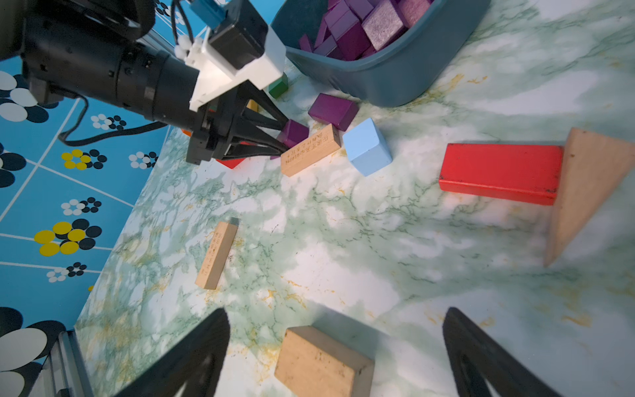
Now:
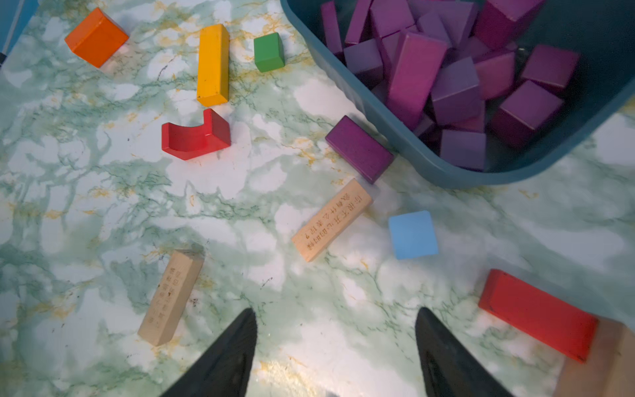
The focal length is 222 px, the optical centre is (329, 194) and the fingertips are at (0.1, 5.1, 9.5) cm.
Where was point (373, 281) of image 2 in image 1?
[349, 201]
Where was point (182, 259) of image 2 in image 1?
[222, 225]
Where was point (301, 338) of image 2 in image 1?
[296, 264]
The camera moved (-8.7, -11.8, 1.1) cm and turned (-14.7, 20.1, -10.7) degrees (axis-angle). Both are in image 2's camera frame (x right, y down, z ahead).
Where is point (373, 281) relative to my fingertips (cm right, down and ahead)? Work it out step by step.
Match in image 1: (349, 201)
Lens distortion: small
With the camera's turn undone = (349, 201) rotated by (14.7, -20.1, 10.7) degrees = (273, 138)
Shift in y = 138 - 281 = -143 px
Pixels from centre = 138 - 194 = -56 px
Depth = (focal length * move down - pixels from centre * move ahead) / shift = (222 * (-11.8) - (-56) * 1.1) / (-143) = (-2619.6 - (-61.6)) / (-143) = -2558 / (-143) = 17.9 cm
Right of the camera ~ 3.6 cm
Down from the camera ~ 6.6 cm
From the fingertips = (right, down, depth) - fingertips = (3.6, 6.6, 17.9) - (0.1, 5.1, 9.5) = (3.5, 1.5, 8.4) cm
Would the fingertips close on that exact spot? no
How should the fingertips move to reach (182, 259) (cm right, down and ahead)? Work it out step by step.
Match in image 1: (222, 225)
Lens distortion: small
With the camera's turn undone = (222, 225) rotated by (14.7, -20.1, 10.7) degrees = (99, 132)
Shift in y = 132 - 259 = -127 px
Pixels from centre = 132 - 194 = -62 px
Depth = (focal length * move down - pixels from centre * move ahead) / shift = (222 * (-11.8) - (-62) * 1.1) / (-127) = (-2619.6 - (-68.2)) / (-127) = -2551.4 / (-127) = 20.1 cm
Right of the camera ~ -13.4 cm
Down from the camera ~ 5.5 cm
From the fingertips = (right, down, depth) - fingertips = (-13.4, 5.5, 20.1) - (0.1, 5.1, 9.5) = (-13.5, 0.4, 10.6) cm
Would the fingertips close on that exact spot? no
